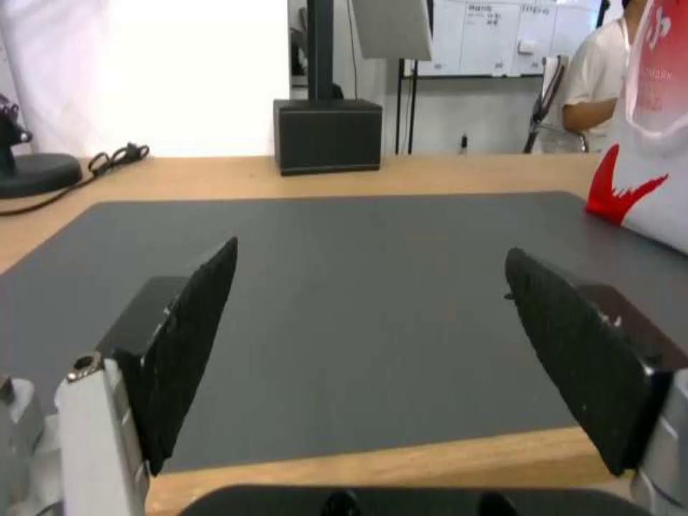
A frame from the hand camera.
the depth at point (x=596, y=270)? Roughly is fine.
Point (x=596, y=270) sits about 40 centimeters away.
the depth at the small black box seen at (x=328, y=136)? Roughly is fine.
The small black box seen at (x=328, y=136) sits about 66 centimeters away.
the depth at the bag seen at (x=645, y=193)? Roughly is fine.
The bag seen at (x=645, y=193) sits about 44 centimeters away.
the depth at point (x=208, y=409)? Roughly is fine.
Point (x=208, y=409) sits about 24 centimeters away.
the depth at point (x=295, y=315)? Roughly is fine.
Point (x=295, y=315) sits about 33 centimeters away.
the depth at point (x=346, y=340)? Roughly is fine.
Point (x=346, y=340) sits about 30 centimeters away.
